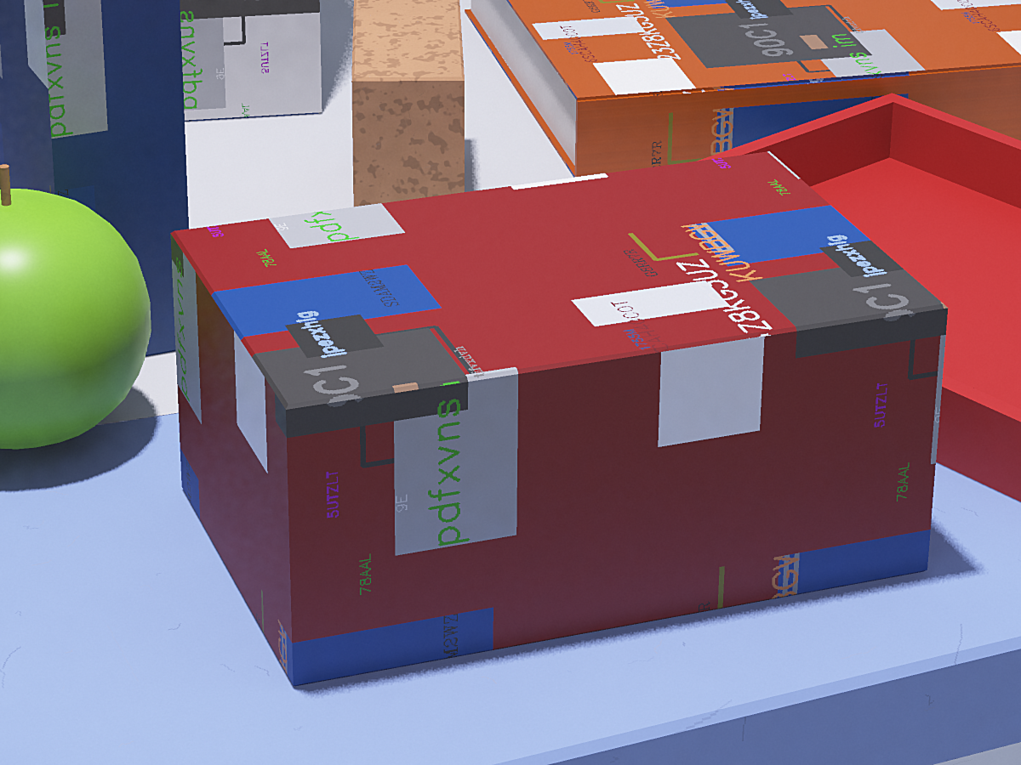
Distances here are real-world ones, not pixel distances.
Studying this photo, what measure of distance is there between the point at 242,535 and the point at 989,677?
0.576 feet

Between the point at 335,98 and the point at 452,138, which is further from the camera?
the point at 335,98

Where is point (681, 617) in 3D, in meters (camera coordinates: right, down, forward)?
(0.040, 0.055, 0.722)

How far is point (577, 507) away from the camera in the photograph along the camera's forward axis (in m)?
0.698

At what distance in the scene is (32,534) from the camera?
0.755 m

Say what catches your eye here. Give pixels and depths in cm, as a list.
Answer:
- box (407, 100): 88.0 cm

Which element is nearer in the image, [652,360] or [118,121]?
[652,360]

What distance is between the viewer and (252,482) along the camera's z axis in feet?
2.301

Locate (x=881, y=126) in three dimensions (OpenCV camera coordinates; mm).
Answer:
(114, -79, 958)

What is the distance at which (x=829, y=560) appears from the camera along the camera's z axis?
28.73 inches

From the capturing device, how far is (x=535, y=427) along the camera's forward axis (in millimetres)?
685

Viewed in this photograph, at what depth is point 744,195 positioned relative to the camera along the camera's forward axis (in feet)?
2.512

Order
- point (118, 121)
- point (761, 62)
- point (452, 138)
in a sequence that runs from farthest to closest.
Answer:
1. point (761, 62)
2. point (452, 138)
3. point (118, 121)

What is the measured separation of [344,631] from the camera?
691 millimetres

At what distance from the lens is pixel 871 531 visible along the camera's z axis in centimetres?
73.0

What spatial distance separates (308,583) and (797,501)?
118 millimetres

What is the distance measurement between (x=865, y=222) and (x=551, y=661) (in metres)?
0.262

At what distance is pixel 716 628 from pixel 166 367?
19.4 centimetres
